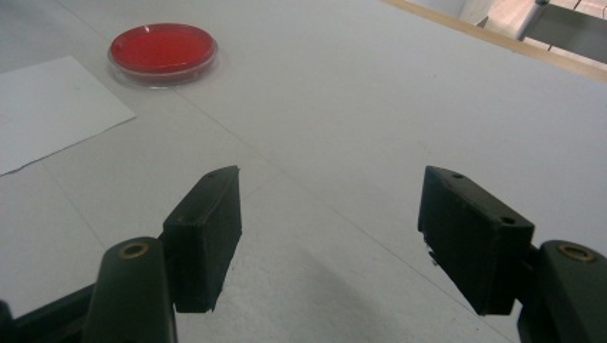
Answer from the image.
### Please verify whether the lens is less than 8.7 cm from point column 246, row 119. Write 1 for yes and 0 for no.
0

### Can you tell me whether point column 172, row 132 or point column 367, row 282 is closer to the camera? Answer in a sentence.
Point column 367, row 282 is nearer the lens.

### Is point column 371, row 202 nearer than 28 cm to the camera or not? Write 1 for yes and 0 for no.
1

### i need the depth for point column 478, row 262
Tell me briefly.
Maybe 7.2 cm.

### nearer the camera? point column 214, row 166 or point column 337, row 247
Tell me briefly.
Point column 337, row 247, it seems.

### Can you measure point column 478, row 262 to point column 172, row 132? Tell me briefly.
About 17.9 cm.

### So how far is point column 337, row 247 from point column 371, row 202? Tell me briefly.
Close to 3.6 cm.

